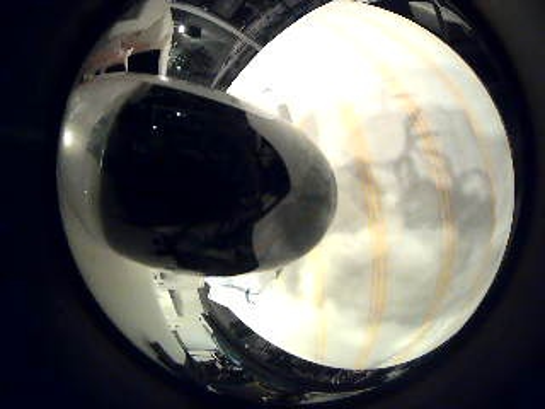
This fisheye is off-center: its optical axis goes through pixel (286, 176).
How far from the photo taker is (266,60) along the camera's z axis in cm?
37.4

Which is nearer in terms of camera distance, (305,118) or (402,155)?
(402,155)

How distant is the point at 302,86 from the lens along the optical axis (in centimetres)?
21.3

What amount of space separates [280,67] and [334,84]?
8.24 inches

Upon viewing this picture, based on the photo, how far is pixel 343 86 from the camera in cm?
15.7

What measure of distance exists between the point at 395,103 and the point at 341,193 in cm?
12.0

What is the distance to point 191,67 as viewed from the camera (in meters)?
1.801

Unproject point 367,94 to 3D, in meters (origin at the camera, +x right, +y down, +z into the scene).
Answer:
(0.099, -0.092, 0.132)

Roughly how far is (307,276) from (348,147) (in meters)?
0.161

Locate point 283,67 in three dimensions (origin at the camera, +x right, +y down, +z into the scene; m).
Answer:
(-0.011, -0.257, 0.277)

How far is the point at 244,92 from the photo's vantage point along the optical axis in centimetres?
39.9

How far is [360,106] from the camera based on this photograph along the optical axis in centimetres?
13.6

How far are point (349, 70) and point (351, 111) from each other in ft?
0.262

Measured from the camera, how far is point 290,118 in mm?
210

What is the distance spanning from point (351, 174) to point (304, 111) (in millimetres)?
124

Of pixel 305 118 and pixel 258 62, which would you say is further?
pixel 258 62

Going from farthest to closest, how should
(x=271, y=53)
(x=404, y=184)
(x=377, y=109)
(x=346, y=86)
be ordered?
(x=271, y=53) → (x=346, y=86) → (x=377, y=109) → (x=404, y=184)

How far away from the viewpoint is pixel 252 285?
12.8 centimetres

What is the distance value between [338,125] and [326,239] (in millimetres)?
135

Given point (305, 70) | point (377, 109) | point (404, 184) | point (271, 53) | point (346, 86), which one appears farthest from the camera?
point (271, 53)

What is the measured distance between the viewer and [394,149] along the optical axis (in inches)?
4.09

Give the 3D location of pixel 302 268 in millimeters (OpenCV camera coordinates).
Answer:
(18, 123, 135)

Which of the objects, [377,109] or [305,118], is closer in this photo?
[377,109]
